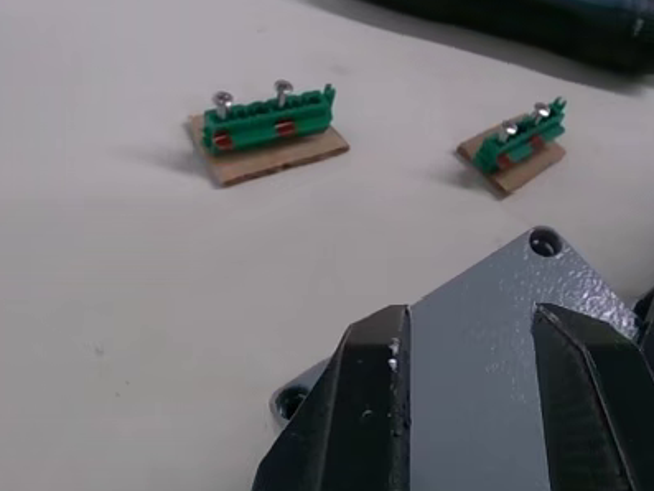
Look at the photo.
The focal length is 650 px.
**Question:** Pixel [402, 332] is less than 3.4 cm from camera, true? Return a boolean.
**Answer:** false

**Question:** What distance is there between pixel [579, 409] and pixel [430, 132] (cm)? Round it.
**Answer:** 20 cm

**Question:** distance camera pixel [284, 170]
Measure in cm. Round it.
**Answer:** 23 cm

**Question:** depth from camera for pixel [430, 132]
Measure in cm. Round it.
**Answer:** 26 cm

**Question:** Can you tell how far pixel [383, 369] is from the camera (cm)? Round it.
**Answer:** 7 cm

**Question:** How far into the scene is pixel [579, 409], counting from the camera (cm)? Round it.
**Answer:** 7 cm

